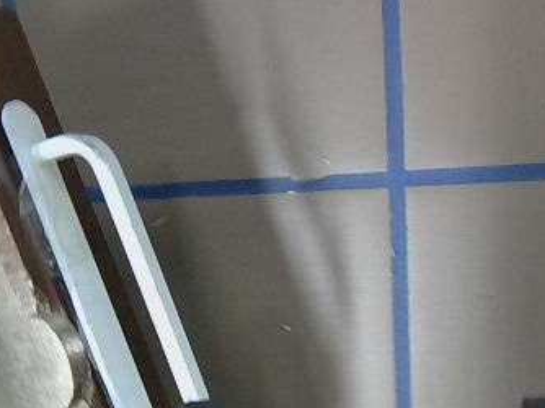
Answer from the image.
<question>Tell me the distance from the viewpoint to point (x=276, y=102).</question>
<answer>45.6 cm.</answer>
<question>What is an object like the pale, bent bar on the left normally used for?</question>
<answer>Gripping to pull or open something</answer>
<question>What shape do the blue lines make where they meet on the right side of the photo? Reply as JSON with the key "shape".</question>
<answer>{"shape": "cross"}</answer>
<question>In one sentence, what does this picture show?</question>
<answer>A pale handle on a long plate lies along a dark brown edge at the left, beside a flat greyish-beige surface crossed by blue lines.</answer>
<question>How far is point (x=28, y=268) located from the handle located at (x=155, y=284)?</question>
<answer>5.1 cm.</answer>
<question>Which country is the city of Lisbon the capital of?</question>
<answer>Portugal</answer>
